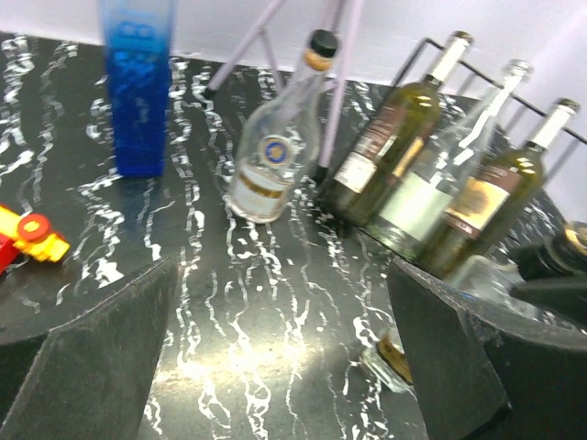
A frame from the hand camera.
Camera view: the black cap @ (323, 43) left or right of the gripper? Looks like right.
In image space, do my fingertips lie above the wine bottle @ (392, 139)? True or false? False.
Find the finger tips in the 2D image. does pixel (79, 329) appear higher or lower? Pixel (79, 329) is lower in the 2D image.
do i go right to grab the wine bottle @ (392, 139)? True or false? true
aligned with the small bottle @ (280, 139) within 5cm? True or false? false
